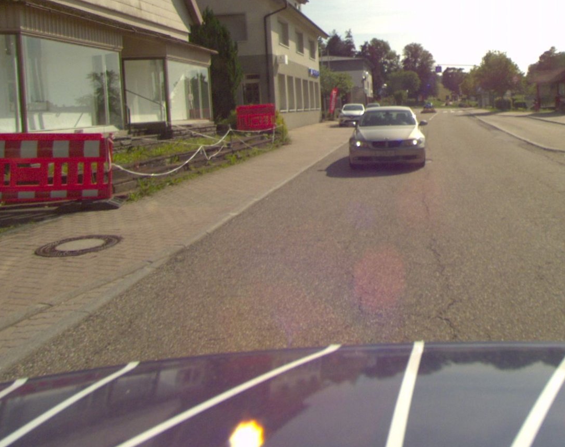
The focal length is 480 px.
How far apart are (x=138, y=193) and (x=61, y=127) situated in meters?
4.41

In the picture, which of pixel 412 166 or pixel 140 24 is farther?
pixel 140 24

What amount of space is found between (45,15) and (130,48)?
14.1 feet

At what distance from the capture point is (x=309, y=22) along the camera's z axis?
28.4m

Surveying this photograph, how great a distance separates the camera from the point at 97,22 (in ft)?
40.5

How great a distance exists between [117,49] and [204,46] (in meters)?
7.79

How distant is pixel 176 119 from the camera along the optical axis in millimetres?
17161

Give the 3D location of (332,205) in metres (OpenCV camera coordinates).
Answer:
(0.84, -0.27, 8.03)

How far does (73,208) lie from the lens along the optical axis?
8234 mm

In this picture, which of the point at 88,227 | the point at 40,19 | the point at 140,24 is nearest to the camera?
the point at 88,227

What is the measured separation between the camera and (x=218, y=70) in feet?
64.3

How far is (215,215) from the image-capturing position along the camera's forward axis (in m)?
8.18

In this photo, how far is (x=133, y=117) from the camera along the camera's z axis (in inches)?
583

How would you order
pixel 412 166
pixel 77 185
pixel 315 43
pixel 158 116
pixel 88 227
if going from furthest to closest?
1. pixel 315 43
2. pixel 158 116
3. pixel 412 166
4. pixel 77 185
5. pixel 88 227

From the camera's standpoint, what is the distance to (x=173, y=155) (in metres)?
13.1

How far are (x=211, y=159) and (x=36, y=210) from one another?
539 cm

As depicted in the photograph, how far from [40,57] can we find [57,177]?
3.26 meters

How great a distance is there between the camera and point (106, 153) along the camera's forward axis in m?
8.05

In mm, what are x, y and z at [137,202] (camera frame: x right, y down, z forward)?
(-2222, -424, 8940)

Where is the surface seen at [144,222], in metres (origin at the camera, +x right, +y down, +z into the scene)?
(-1.87, -0.09, 7.98)

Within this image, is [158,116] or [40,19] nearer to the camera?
[40,19]

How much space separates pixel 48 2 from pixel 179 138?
470 centimetres

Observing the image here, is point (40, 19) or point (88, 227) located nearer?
point (88, 227)
